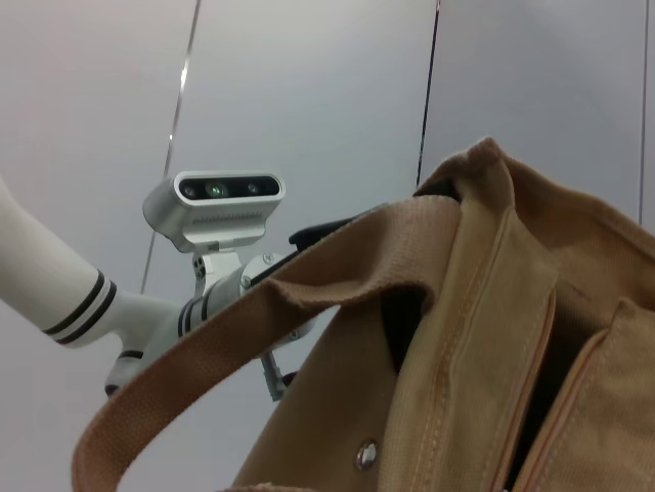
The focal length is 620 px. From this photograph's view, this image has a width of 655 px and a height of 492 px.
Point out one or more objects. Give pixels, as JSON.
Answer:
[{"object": "bag", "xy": [491, 338]}, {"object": "strap handle", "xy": [257, 338]}]

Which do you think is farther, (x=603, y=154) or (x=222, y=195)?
(x=603, y=154)

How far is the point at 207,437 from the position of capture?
3.029 feet

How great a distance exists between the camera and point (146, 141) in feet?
2.892

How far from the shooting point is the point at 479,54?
0.910 m

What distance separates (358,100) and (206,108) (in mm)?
236

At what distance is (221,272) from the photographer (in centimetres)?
40.0

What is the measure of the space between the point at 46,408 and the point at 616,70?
77.3 cm

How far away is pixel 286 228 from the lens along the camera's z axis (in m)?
0.903

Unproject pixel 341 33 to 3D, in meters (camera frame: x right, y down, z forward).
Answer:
(0.011, -0.326, 0.953)

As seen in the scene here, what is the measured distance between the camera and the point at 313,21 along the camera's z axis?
93.6 cm

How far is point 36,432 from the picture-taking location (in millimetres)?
755

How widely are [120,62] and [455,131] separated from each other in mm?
488

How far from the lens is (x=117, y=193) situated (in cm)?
86.4

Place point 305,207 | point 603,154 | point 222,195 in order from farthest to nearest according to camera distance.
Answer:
point 305,207
point 603,154
point 222,195

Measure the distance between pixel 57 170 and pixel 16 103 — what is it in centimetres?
9.8

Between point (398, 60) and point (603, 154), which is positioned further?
point (398, 60)

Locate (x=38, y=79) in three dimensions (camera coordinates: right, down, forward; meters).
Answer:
(-0.390, -0.221, 0.826)
